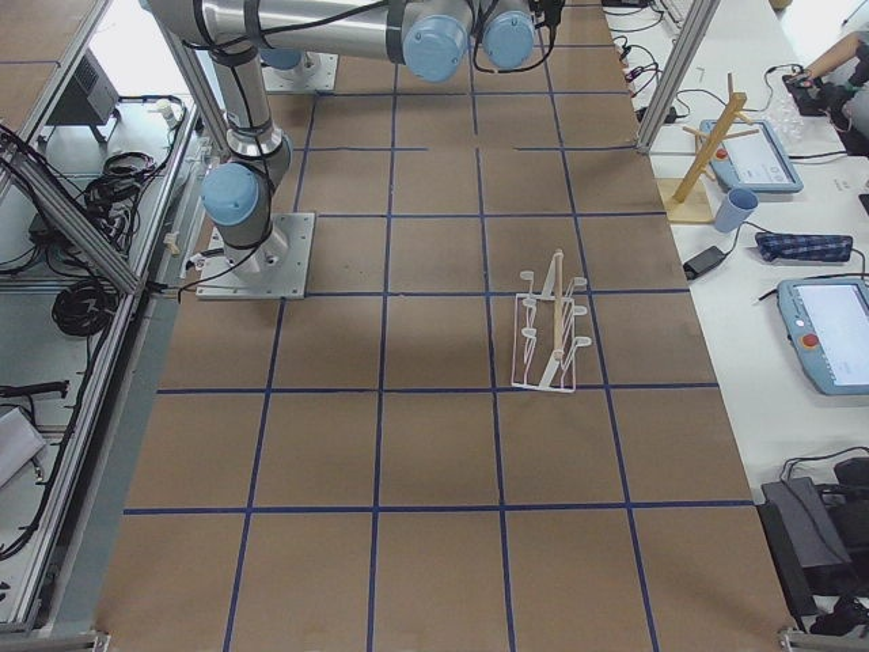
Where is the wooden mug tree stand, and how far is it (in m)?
(690, 196), 1.395 m
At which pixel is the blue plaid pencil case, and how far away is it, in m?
(773, 246), 1.302 m
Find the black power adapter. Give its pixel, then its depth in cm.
(713, 256), 130.1 cm
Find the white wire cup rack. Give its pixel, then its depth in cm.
(542, 347), 110.5 cm
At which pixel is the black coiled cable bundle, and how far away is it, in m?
(80, 309), 1.988 m
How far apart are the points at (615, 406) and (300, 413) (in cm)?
65.4
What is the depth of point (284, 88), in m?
1.542
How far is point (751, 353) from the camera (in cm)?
118.4
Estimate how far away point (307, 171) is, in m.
1.376
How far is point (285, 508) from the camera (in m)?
0.949
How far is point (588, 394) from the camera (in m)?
1.054
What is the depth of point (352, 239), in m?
1.264
